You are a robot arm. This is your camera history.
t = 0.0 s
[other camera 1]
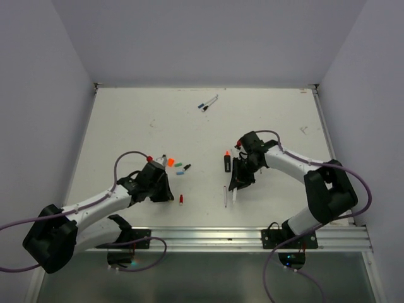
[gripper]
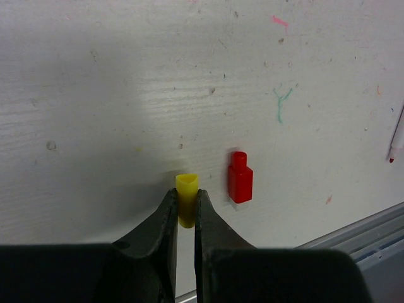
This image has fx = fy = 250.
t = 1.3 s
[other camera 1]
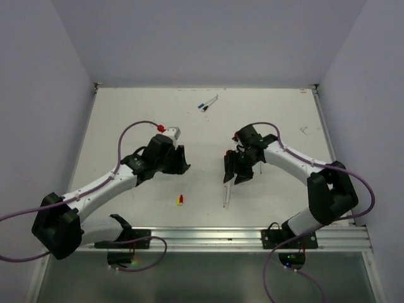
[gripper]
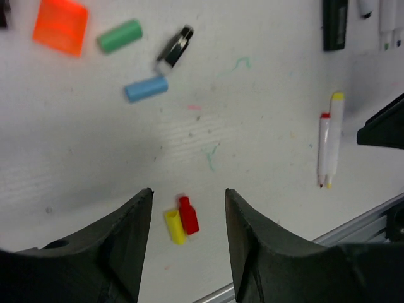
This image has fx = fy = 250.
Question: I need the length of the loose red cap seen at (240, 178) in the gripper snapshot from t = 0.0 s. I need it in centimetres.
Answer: 3.6 centimeters

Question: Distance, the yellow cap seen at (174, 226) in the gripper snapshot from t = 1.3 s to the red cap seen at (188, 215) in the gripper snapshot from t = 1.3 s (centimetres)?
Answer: 1.6 centimeters

